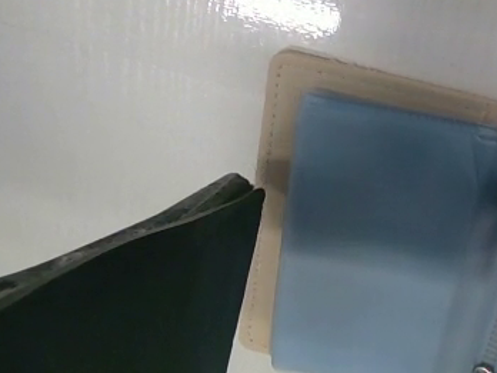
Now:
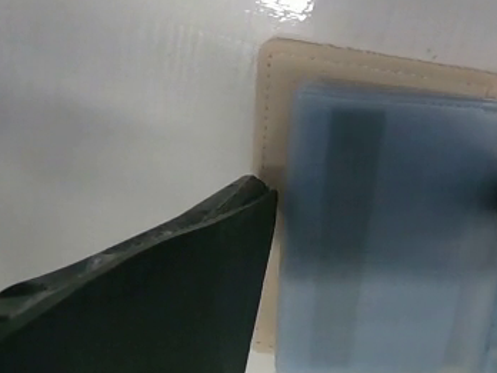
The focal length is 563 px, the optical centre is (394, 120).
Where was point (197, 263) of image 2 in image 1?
on the gripper
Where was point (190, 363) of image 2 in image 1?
on the gripper
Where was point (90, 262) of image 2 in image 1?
on the gripper
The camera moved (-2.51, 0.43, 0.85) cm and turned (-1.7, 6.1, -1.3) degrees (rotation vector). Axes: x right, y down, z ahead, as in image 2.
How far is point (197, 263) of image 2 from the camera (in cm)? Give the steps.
In image 1: it moves with the camera, so can't triangulate
Estimated depth ≈ 9.2 cm
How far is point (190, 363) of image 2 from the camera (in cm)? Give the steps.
In image 1: it moves with the camera, so can't triangulate
Estimated depth ≈ 9.0 cm
